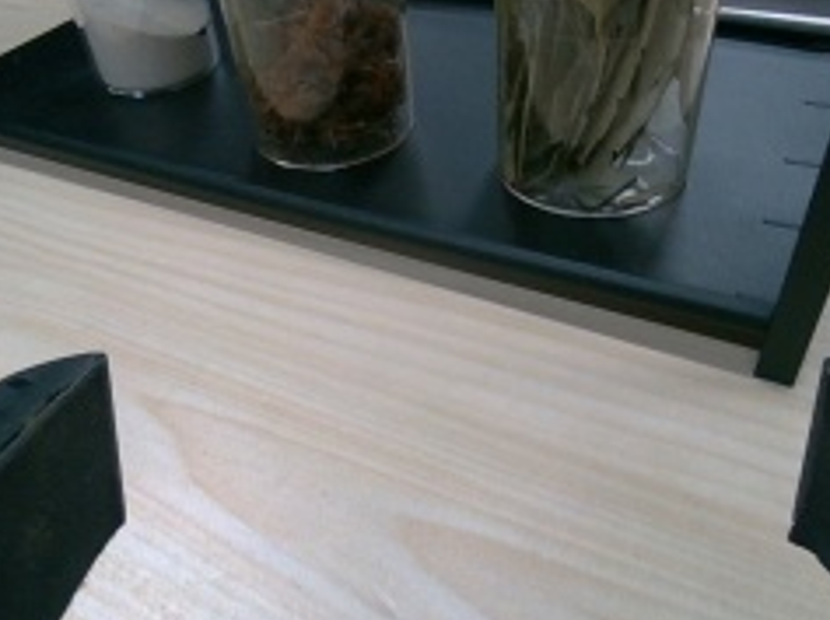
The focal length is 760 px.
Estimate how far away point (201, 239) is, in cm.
27.4
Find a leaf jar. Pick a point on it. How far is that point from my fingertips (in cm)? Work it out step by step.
Where the fingertips would meet: at (444, 377), depth ≈ 11.2 cm
Leaf jar: at (604, 54), depth ≈ 21.1 cm
Ahead = object depth − fingertip depth = 21.1 − 11.2 = 9.9 cm
Right of the fingertips ≈ 5.2 cm
Down from the fingertips ≈ -8.4 cm
Distance = √(ahead² + right² + down²) = √(9.9² + 5.2² + (-8.4)²) = 14.0 cm
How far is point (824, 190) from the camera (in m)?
0.165
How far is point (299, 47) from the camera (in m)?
0.256
